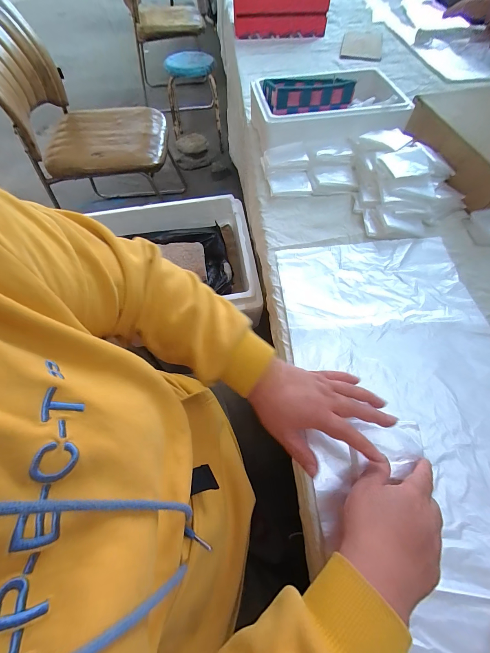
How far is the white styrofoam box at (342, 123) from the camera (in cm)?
63.0
